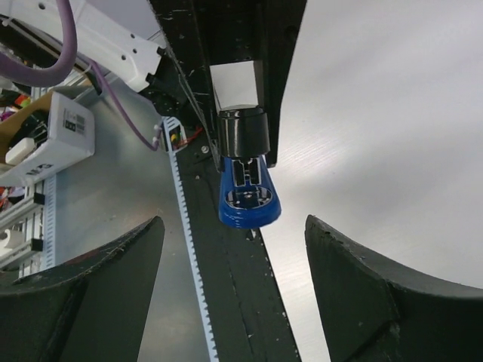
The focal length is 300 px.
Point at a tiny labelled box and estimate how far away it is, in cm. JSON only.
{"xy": [69, 143], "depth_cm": 63.3}
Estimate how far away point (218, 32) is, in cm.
17.5
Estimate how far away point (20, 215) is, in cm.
72.6
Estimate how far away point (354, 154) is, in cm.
42.0
